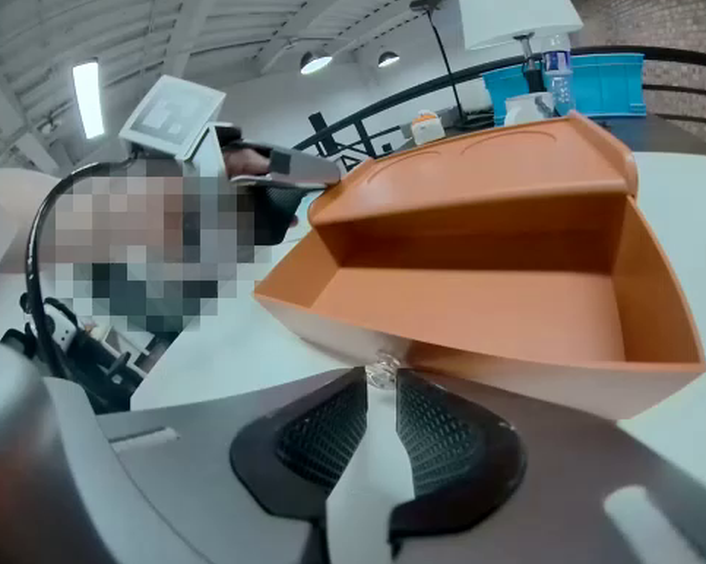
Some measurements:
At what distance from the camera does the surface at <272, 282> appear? About 21.6 cm.
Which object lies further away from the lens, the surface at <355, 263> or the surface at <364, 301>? The surface at <355, 263>.
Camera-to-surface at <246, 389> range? About 19.8 cm.
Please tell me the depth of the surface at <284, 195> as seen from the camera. About 20.0 cm.
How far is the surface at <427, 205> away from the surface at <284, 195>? About 13.5 cm.
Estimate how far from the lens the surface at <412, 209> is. About 15.3 cm.
